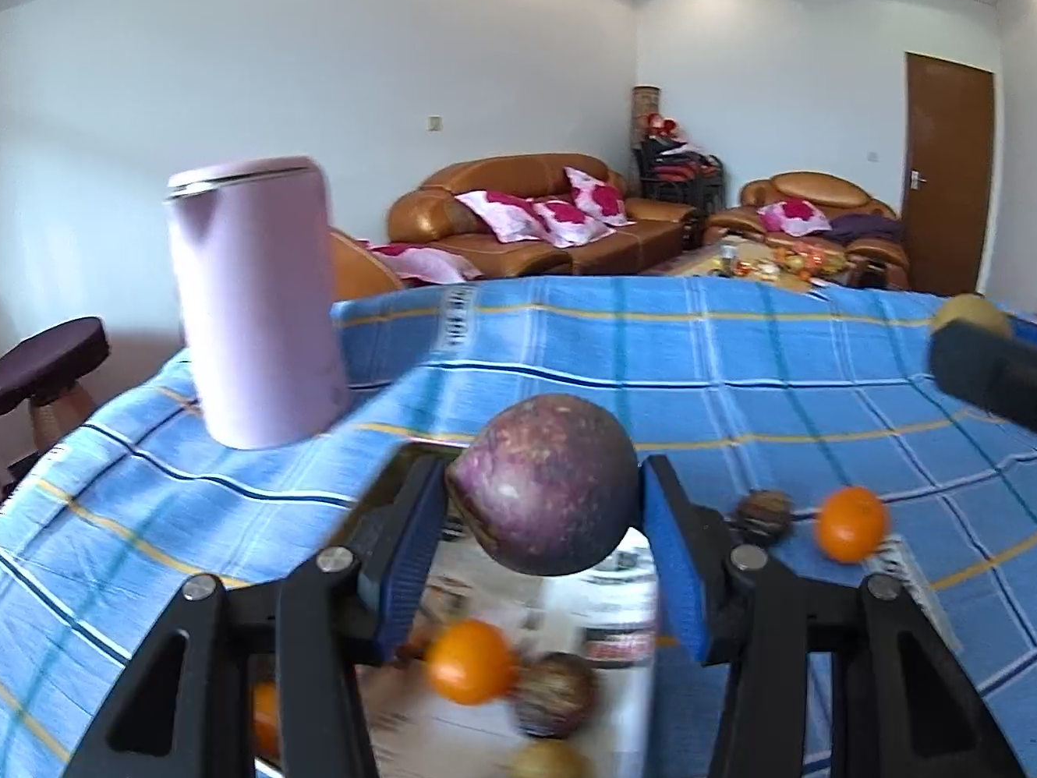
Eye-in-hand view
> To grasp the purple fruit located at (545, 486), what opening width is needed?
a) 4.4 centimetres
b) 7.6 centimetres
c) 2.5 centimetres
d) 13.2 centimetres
a)
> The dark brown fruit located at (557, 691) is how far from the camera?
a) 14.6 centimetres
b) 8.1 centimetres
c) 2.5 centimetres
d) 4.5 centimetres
a)
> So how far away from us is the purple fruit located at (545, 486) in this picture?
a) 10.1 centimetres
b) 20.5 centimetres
a)
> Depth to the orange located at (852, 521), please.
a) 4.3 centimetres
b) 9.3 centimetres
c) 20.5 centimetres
c)
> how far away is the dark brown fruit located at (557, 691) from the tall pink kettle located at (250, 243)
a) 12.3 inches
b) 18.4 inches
a)
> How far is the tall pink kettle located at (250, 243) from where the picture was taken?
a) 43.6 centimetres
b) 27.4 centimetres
b)
